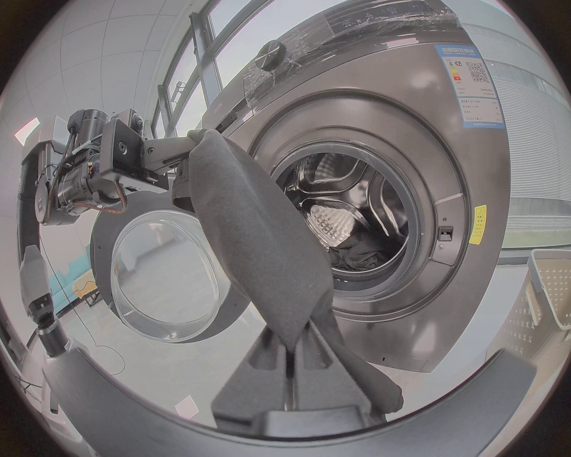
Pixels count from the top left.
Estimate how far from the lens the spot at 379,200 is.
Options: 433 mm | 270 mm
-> 433 mm
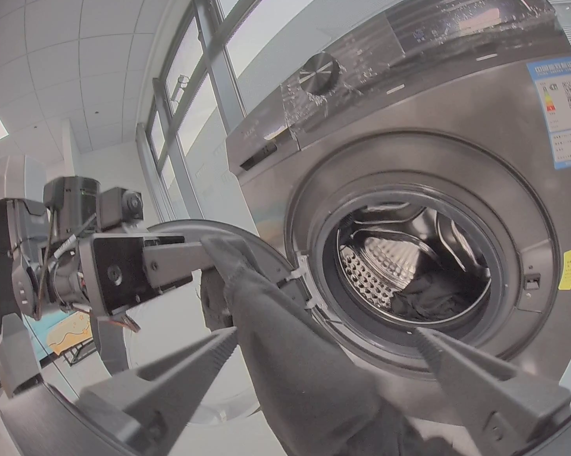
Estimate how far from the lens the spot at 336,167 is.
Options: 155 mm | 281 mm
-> 281 mm
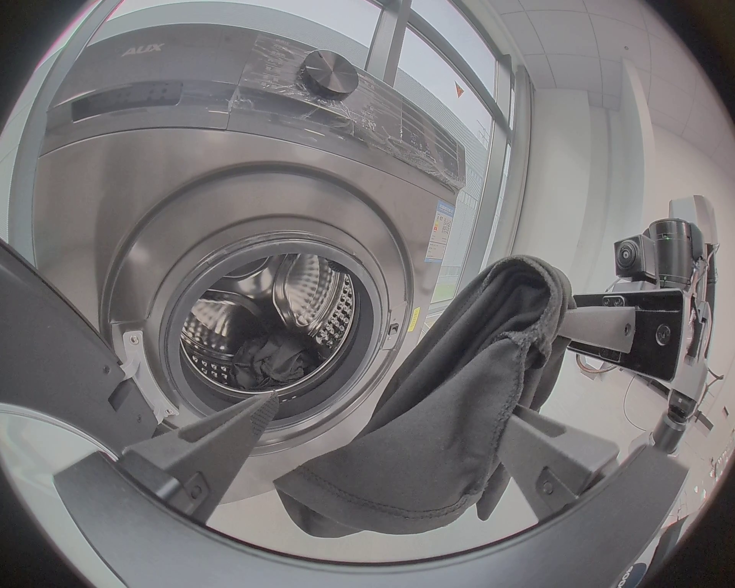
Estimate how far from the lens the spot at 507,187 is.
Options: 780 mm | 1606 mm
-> 1606 mm
